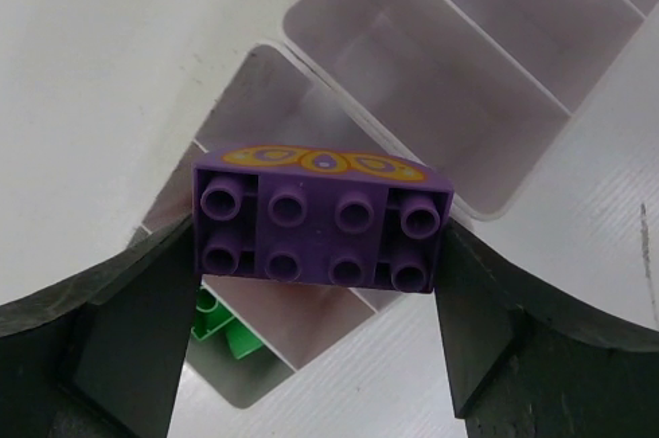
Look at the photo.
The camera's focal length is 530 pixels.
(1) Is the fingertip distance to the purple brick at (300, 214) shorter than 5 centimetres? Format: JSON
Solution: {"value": true}
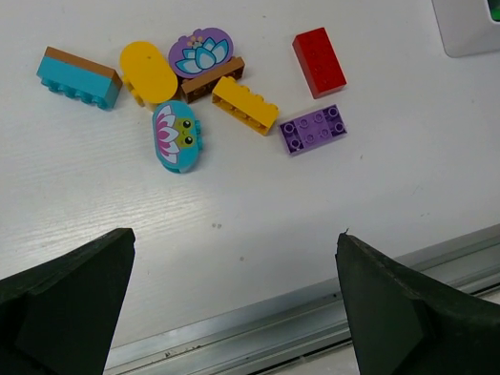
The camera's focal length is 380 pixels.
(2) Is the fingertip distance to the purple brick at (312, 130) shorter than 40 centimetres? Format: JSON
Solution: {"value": true}
